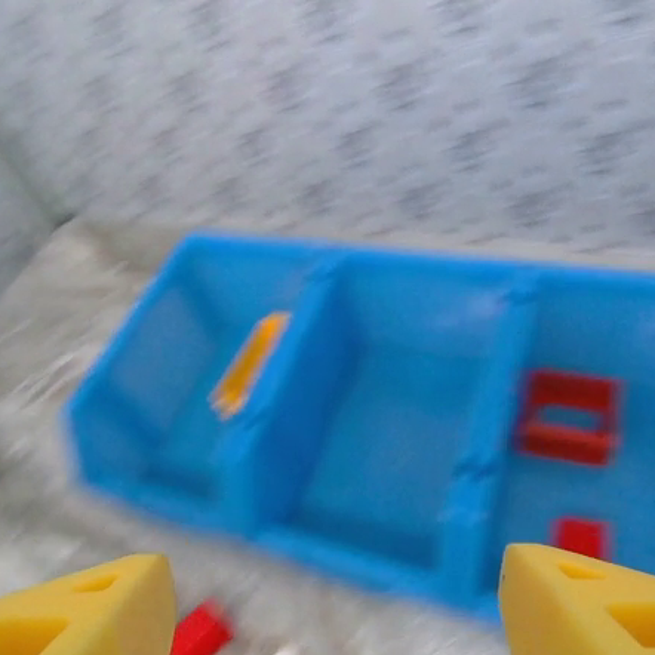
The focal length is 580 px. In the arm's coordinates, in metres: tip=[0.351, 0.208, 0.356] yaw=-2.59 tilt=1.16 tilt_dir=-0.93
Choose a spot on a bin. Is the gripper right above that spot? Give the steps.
Bin: pixel (409, 402)
Going straight down, the gripper lands: below the picture
Offset right in the picture ≈ -0.003 m
Offset up in the picture ≈ 0.261 m
Picture right, in the arm's axes = (cos(yaw), sin(yaw)) = (cos(-2.59), sin(-2.59)) = (-0.852, -0.524)
Picture up, in the arm's axes = (-sin(yaw), cos(yaw)) = (0.524, -0.852)
Move = offset right * picture right + offset up * picture up = -0.003 * (-0.852, -0.524) + 0.261 * (0.524, -0.852) = (0.139, -0.221) m
Goal = tip + move = (0.351, 0.208) + (0.139, -0.221) = (0.490, -0.013) m
Length of the move = sqrt(0.139^2 + (-0.221)^2) = 0.261 m
Lined up (within 0.02 m)? 0.261 >= 0.02, so no
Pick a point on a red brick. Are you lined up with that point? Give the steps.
Red brick: pixel (578, 538)
Going straight down, the gripper lands: below the picture
Offset right in the picture ≈ 0.098 m
Offset up in the picture ≈ 0.122 m
Picture right, in the arm's axes = (cos(yaw), sin(yaw)) = (cos(-2.59), sin(-2.59)) = (-0.852, -0.524)
Picture up, in the arm's axes = (-sin(yaw), cos(yaw)) = (0.524, -0.852)
Move = offset right * picture right + offset up * picture up = 0.098 * (-0.852, -0.524) + 0.122 * (0.524, -0.852) = (-0.020, -0.155) m
Goal = tip + move = (0.351, 0.208) + (-0.020, -0.155) = (0.331, 0.053) m
Length of the move = sqrt((-0.020)^2 + (-0.155)^2) = 0.156 m
Lined up (within 0.02 m)? 0.156 >= 0.02, so no
